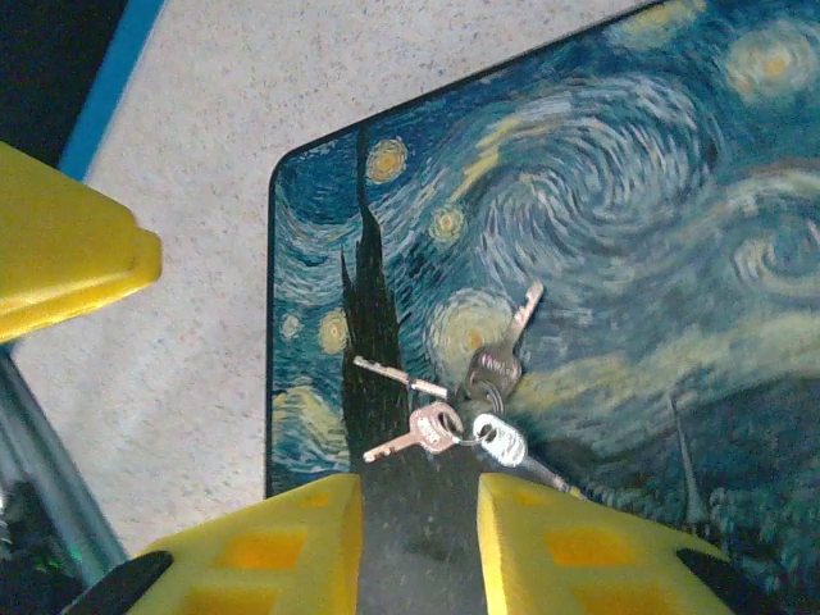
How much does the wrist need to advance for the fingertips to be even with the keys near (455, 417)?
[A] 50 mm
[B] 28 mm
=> [A] 50 mm
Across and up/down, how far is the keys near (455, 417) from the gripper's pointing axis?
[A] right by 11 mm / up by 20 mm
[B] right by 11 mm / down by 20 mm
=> [B] right by 11 mm / down by 20 mm
